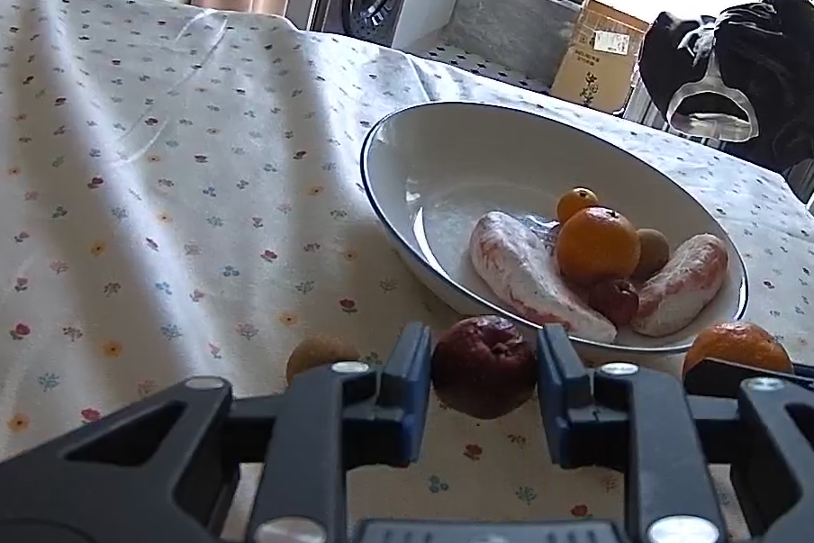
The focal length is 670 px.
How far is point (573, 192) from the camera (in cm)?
37.2
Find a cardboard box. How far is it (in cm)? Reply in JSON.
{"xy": [603, 58], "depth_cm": 250.5}
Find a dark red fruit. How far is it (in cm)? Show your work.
Pixel: (483, 366)
Edges: (484, 316), (484, 419)
Size in pixels = 419 − 316 = 103 px
Actual size ≈ 2.2 cm
Distance = focal length × actual size / size in pixels = 670 × 2.2 / 103 = 14.3 cm
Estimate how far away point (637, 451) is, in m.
0.07
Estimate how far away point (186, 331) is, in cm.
22.0
